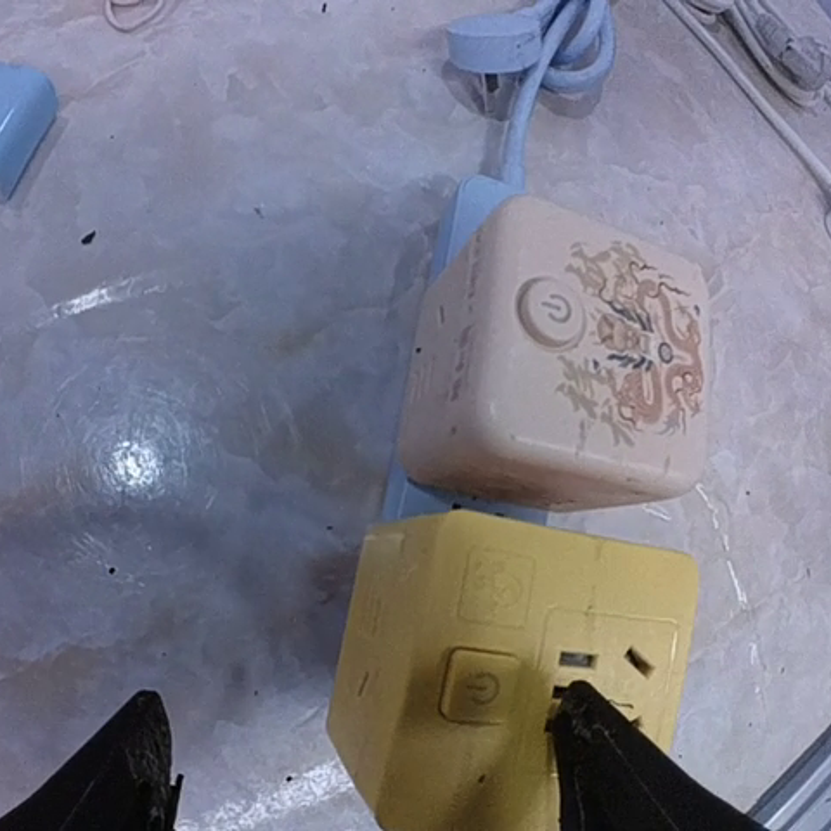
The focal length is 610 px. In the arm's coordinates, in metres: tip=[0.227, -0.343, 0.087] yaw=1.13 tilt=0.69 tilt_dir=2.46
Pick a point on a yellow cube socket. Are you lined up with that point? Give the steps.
Yellow cube socket: at (490, 641)
Spot straight below the gripper: (328, 675)
Error right in the image ≈ 0.022 m
Error up in the image ≈ 0.012 m
Image right, in the arm's axes = (cos(yaw), sin(yaw)) = (cos(1.13), sin(1.13)) = (0.427, 0.904)
Image up, in the arm's axes = (-sin(yaw), cos(yaw)) = (-0.904, 0.427)
Move = error right × image right + error up × image up = 0.022 × (0.427, 0.904) + 0.012 × (-0.904, 0.427) = (-0.001, 0.025) m
Target = tip + move = (0.227, -0.343) + (-0.001, 0.025) = (0.226, -0.318) m
Distance to move = √((-0.001)² + 0.025²) = 0.025 m
Lined up (within 0.02 m)? 0.025 ≥ 0.02, so no
